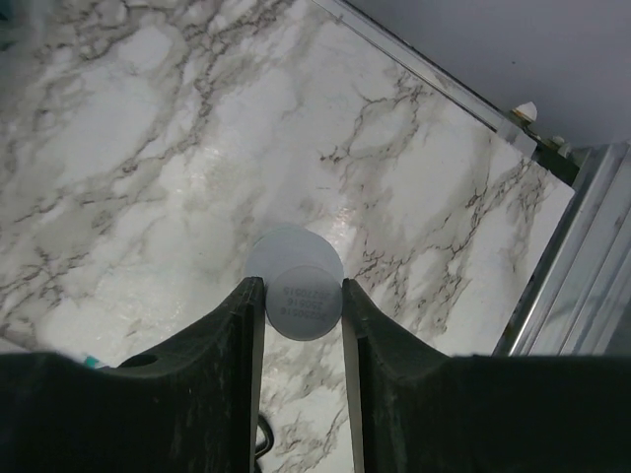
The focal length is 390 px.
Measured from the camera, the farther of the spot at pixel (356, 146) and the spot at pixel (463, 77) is the spot at pixel (463, 77).
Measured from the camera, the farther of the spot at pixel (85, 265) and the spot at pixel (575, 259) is the spot at pixel (575, 259).
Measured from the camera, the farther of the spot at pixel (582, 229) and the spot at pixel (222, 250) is the spot at pixel (582, 229).
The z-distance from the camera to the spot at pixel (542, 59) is 0.268 metres.
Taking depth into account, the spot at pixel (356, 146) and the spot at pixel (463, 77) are 0.126 metres apart.
